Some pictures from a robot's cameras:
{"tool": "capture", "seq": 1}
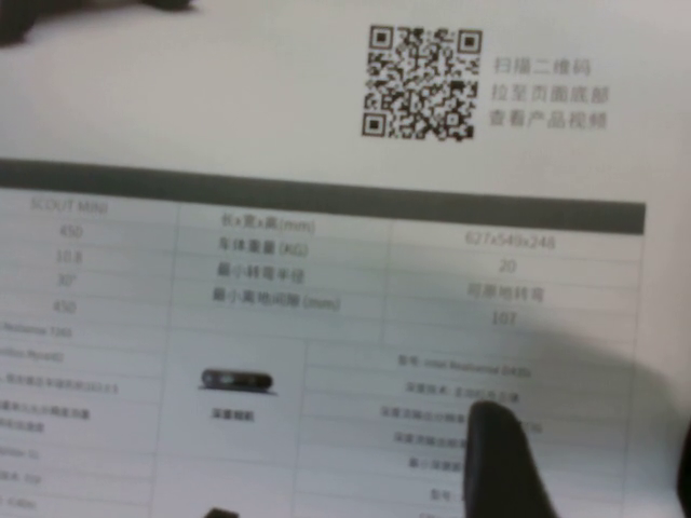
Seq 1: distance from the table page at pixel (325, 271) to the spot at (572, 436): 6 cm
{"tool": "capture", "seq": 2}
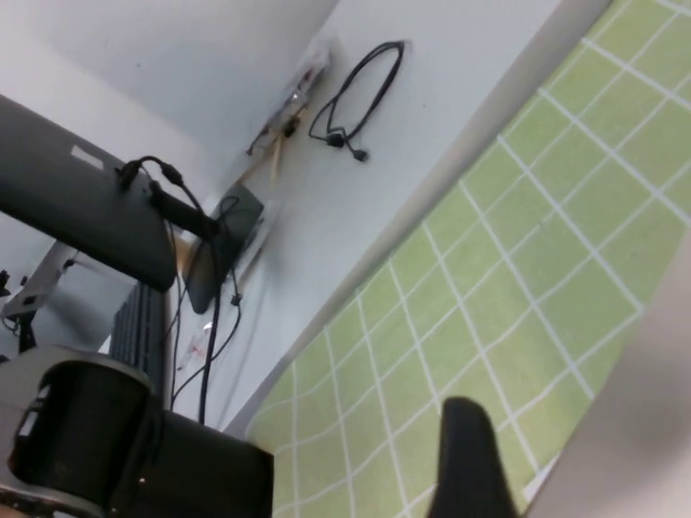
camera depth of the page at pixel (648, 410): 25 cm
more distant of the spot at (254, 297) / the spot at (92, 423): the spot at (254, 297)
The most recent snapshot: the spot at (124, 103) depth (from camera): 101 cm
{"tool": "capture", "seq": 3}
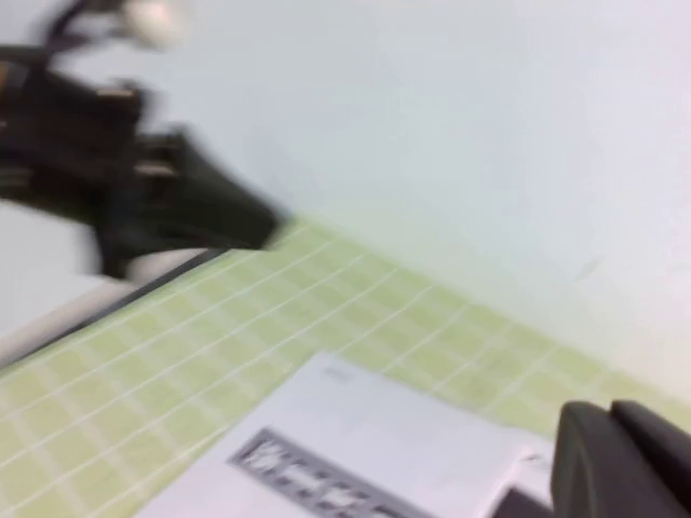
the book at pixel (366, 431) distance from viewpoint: 51 cm
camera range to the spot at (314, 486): 48 cm
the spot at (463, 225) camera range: 62 cm
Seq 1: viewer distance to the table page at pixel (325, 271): 13 cm
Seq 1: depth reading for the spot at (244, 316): 13 cm
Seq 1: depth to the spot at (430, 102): 13 cm
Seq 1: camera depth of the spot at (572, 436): 13 cm
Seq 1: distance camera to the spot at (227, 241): 14 cm
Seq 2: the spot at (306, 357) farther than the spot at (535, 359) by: 21 cm
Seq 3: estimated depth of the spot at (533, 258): 58 cm
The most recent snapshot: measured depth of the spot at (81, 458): 51 cm
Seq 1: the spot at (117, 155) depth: 14 cm
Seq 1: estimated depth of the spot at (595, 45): 13 cm
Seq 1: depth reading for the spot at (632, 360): 13 cm
